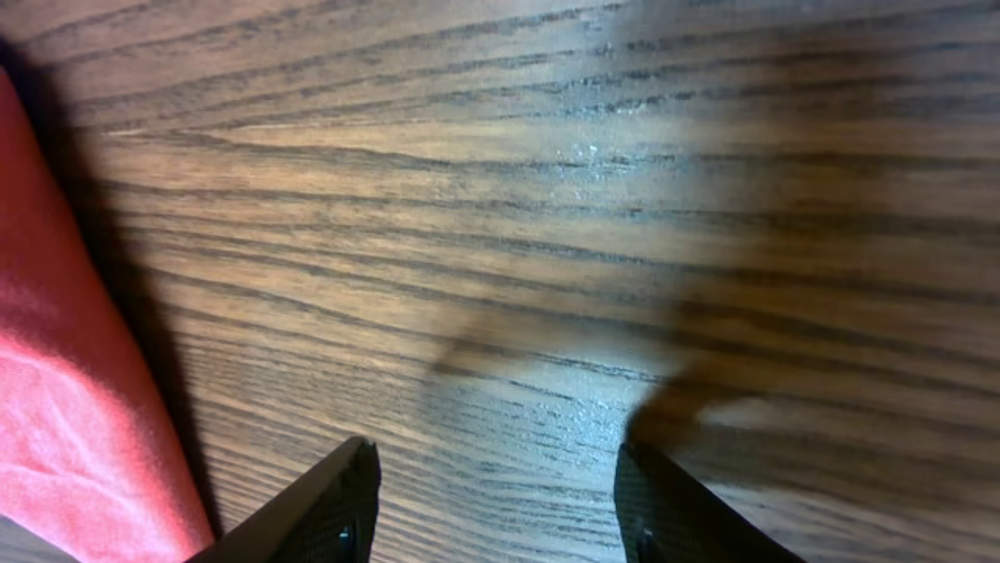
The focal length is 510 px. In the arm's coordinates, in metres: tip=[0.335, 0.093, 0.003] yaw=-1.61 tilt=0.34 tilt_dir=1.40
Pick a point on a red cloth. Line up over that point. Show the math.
Red cloth: pixel (99, 493)
Going straight down, the gripper lands at: (515, 424)
Error right in the picture ≈ -0.134 m
Error up in the picture ≈ -0.055 m
Picture right, in the arm's axes = (cos(yaw), sin(yaw)) = (cos(-1.61), sin(-1.61)) = (-0.039, -0.999)
Picture up, in the arm's axes = (-sin(yaw), cos(yaw)) = (0.999, -0.039)
Move = error right × picture right + error up × picture up = -0.134 × (-0.039, -0.999) + (-0.055) × (0.999, -0.039) = (-0.050, 0.136) m
Goal = tip + move = (0.335, 0.093) + (-0.050, 0.136) = (0.285, 0.229) m
Length of the move = √((-0.050)² + 0.136²) = 0.145 m
Lined up already (within 0.02 m)? 0.145 ≥ 0.02, so no
